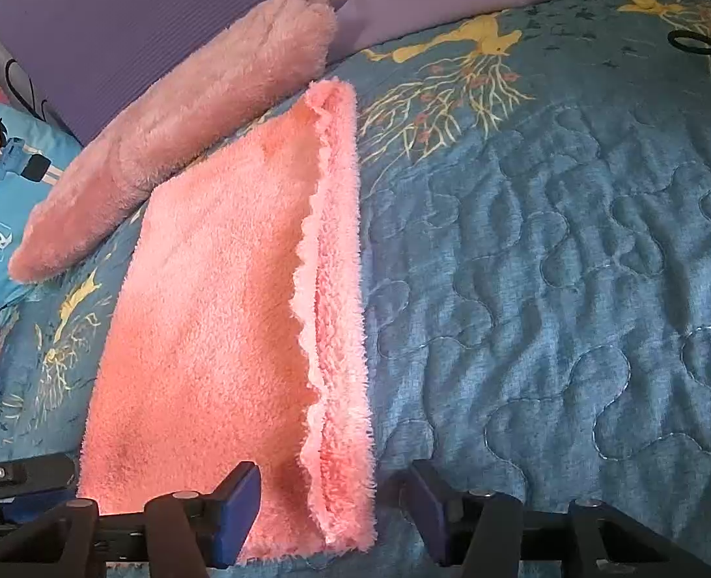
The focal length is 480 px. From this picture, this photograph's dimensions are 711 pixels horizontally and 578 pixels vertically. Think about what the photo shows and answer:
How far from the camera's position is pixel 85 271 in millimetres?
481

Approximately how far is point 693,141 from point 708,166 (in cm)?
1.7

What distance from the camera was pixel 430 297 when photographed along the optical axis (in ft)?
0.63

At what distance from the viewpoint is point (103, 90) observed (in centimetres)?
62.7

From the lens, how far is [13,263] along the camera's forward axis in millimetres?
466

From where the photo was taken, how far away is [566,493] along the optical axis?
0.12 metres

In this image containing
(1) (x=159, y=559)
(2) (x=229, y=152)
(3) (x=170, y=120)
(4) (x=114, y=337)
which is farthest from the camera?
(3) (x=170, y=120)

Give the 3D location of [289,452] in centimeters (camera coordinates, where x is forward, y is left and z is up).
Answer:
(16.6, 2.4, -5.8)

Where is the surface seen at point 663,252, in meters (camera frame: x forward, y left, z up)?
(0.148, -0.110, 0.017)

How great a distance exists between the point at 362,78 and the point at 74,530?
354 mm

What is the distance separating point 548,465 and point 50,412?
15.36 inches

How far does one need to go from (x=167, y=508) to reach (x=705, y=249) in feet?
0.59

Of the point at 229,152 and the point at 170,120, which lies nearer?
the point at 229,152

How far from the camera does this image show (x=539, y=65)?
0.25 m

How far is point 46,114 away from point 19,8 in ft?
0.70

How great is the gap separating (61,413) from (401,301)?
0.987 feet

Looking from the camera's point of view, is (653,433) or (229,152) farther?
(229,152)

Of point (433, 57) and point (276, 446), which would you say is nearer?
point (276, 446)

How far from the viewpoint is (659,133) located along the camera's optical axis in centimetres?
17.7

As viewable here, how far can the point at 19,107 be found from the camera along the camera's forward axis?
68.1 cm

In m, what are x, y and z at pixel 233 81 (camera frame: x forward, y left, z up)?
(0.380, 0.101, 0.181)

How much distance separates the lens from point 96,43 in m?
0.58

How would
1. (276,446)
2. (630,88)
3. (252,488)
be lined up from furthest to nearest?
1. (630,88)
2. (276,446)
3. (252,488)
